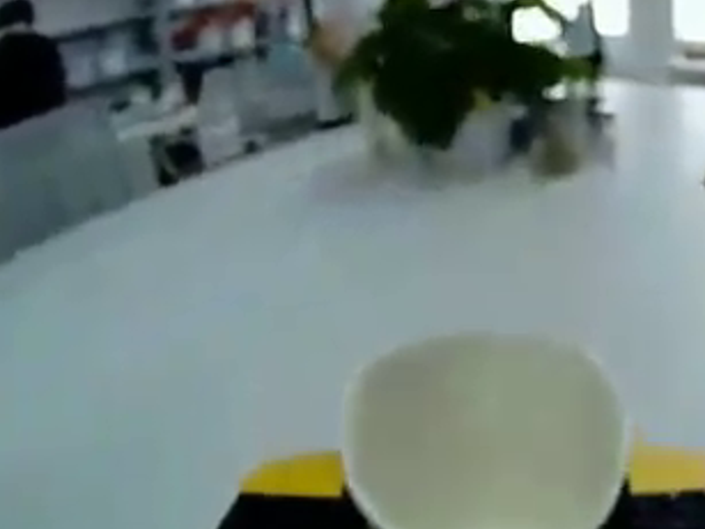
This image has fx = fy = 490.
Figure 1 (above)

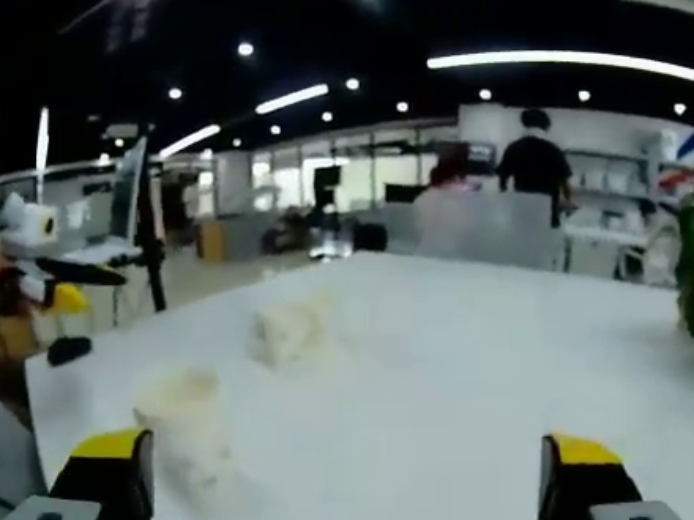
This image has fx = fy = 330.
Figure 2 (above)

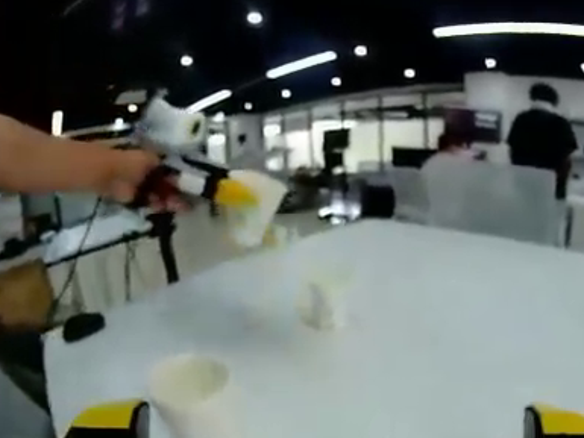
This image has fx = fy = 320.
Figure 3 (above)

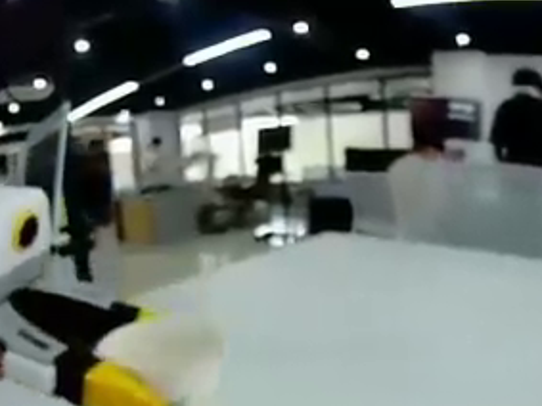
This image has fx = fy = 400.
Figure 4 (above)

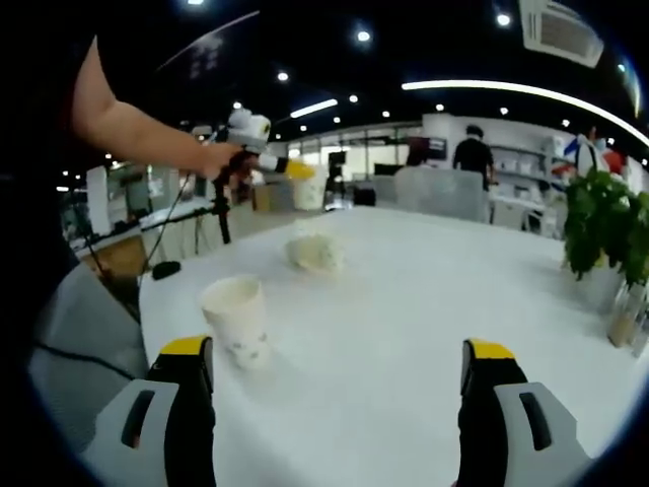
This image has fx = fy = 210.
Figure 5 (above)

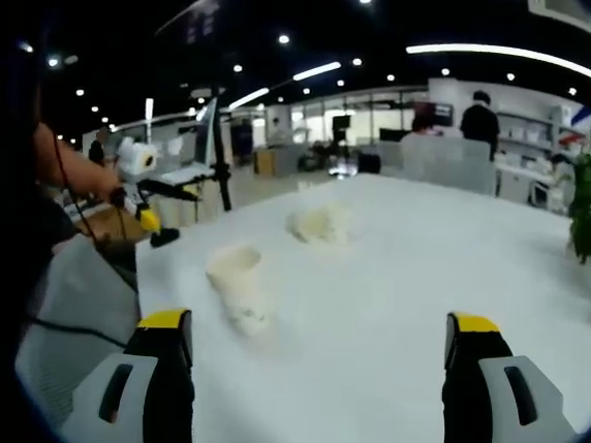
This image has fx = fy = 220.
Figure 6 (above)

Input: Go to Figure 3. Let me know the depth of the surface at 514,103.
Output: 375.6 centimeters
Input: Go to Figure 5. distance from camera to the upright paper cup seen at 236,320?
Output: 18.6 centimeters
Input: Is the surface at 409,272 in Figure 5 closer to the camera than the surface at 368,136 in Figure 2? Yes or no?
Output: yes
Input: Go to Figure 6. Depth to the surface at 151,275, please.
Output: 39.3 centimeters
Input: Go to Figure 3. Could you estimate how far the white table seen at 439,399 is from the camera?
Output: 28.4 centimeters
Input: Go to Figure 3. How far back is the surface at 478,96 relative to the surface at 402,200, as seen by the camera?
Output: 163.4 centimeters
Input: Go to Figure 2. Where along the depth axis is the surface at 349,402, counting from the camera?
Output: 34.8 centimeters
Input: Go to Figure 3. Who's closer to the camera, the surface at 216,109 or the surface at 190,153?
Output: the surface at 190,153
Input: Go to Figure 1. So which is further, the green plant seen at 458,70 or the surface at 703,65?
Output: the surface at 703,65
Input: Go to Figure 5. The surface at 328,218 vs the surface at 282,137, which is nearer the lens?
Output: the surface at 328,218
